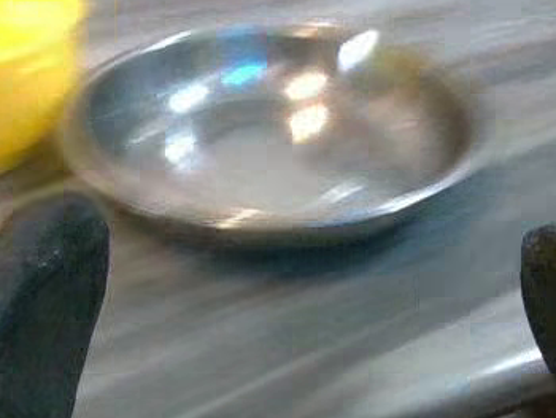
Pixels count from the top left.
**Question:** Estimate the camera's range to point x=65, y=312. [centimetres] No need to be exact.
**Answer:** Looks like 8 centimetres.

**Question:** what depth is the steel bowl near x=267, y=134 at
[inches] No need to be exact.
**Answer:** Roughly 11 inches.

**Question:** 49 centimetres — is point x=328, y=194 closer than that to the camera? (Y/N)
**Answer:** Y.

